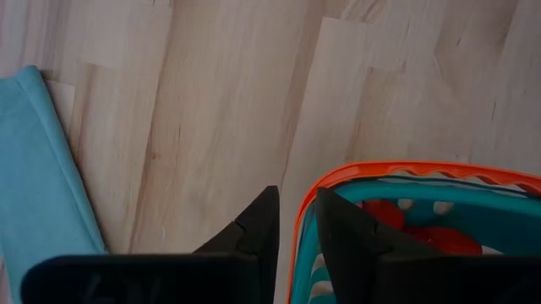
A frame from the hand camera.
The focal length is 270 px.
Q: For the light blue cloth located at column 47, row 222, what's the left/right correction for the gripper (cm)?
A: 24 to the left
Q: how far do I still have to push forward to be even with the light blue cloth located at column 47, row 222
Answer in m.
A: 0.14
